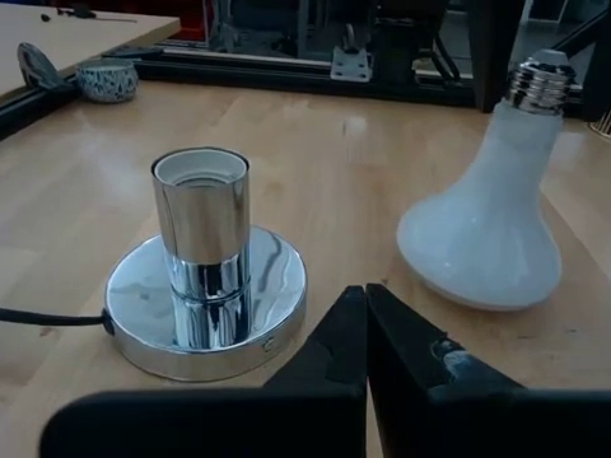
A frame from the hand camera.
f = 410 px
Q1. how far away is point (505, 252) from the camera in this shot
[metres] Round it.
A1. About 0.20 metres.

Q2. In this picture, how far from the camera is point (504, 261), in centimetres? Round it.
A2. About 20 centimetres.

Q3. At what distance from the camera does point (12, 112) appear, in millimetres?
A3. About 376 millimetres.

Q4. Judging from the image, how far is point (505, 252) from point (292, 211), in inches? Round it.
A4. About 6 inches.

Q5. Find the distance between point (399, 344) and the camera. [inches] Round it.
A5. About 3 inches.

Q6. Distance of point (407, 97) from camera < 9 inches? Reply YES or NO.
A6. NO.

